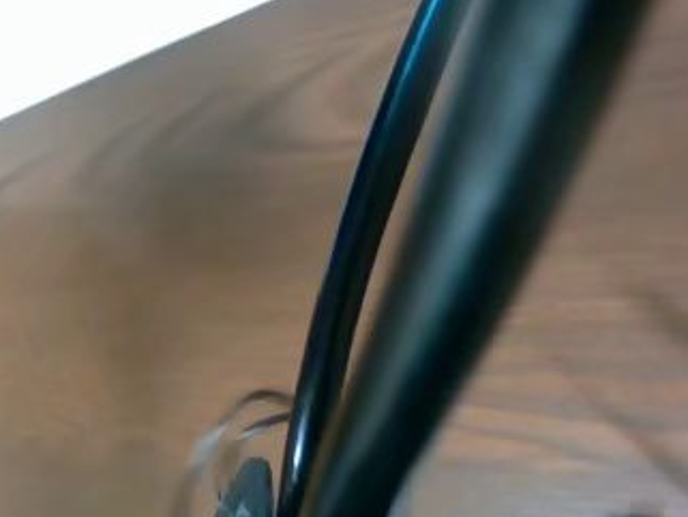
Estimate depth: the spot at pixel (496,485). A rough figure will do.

16 inches

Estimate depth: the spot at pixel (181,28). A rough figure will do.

23 inches

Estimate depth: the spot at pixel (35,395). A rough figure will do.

25 inches

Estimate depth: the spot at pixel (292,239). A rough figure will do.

20 inches

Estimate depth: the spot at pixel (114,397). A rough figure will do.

23 inches

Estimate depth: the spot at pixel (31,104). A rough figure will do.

28 inches

